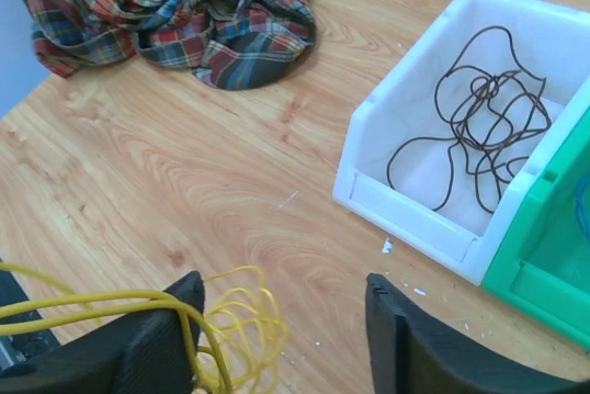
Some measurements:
Determine if the end effector, advanced 300 millimeters along its pointing direction, would still be short of the white plastic bin @ <571, 45>. (Y/N)
N
For alignment with the white plastic bin @ <571, 45>, would you move the gripper left or right?
Right
